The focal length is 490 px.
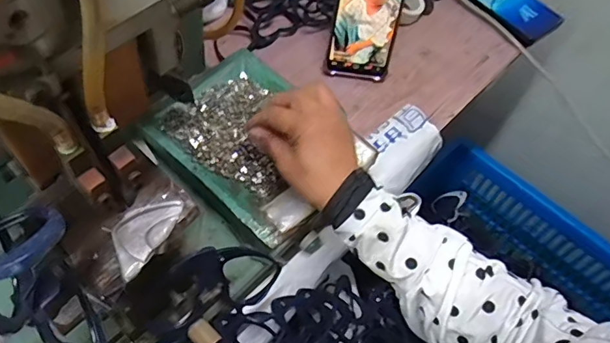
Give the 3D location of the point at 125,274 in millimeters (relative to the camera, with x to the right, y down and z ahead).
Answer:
(-106, 61, 276)

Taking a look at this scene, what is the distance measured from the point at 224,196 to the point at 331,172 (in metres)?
0.102

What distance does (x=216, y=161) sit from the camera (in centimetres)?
45.8

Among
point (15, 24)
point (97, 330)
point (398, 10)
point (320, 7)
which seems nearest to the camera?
point (15, 24)

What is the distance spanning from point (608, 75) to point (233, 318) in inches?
35.54

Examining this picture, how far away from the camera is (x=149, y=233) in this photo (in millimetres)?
289

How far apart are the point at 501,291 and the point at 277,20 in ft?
1.499

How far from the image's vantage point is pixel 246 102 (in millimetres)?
494

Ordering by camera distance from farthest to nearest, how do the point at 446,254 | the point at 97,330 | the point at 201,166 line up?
the point at 201,166 > the point at 446,254 > the point at 97,330

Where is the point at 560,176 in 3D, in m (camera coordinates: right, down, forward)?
(0.606, 0.011, 1.233)

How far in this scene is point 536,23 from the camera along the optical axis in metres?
0.705

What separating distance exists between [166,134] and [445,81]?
37.9cm

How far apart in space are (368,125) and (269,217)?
0.689 feet

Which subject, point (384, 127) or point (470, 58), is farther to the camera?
point (470, 58)

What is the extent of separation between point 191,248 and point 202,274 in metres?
0.082

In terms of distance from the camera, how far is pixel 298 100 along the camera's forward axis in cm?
43.3

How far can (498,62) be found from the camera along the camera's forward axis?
0.679 metres

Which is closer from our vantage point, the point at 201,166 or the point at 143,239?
the point at 143,239

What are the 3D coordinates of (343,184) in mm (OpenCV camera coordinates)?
(30, 11, 403)

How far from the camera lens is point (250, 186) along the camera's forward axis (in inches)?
18.06

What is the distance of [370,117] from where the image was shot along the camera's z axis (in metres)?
0.594

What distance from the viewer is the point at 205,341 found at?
36.1 cm

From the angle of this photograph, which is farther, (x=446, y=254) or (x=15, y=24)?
(x=446, y=254)
